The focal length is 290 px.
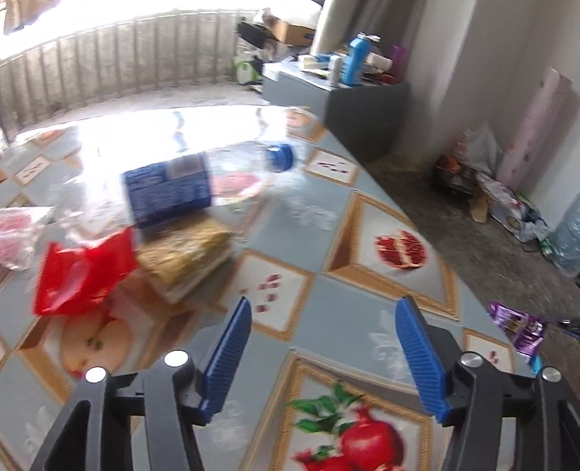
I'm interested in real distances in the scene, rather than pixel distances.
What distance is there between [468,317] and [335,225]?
16.7cm

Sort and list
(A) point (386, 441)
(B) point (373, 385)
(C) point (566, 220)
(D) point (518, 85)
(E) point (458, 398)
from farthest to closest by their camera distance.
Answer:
(D) point (518, 85) → (C) point (566, 220) → (B) point (373, 385) → (A) point (386, 441) → (E) point (458, 398)

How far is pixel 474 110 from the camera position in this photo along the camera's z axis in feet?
3.86

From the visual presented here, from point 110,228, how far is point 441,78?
1.36 metres

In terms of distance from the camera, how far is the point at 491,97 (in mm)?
1154

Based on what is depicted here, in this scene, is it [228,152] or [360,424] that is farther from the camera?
[228,152]

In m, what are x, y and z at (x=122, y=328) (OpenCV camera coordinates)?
(-0.134, 0.073, 0.196)

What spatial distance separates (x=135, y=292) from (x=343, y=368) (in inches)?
7.06

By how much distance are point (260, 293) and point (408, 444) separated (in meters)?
0.17

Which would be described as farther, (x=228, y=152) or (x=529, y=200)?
(x=529, y=200)

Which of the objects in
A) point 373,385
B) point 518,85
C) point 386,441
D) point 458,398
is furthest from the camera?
point 518,85

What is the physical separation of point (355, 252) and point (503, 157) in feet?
4.94

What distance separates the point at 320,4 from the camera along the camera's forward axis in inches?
44.52

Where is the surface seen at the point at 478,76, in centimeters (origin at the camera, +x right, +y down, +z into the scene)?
(88.5, -77.5, 103.0)

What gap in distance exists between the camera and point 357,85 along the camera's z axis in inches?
36.44

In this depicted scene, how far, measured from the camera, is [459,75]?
1.00 metres

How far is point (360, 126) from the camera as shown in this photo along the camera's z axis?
107.7 cm

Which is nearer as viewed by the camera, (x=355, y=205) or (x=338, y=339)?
(x=338, y=339)

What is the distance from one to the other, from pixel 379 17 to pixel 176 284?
145.8 centimetres

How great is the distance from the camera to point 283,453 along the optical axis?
0.15 m

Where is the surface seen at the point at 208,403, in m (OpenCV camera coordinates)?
(-0.022, 0.043, 0.064)

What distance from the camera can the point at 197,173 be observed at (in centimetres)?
24.4

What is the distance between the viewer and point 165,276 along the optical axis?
200 mm
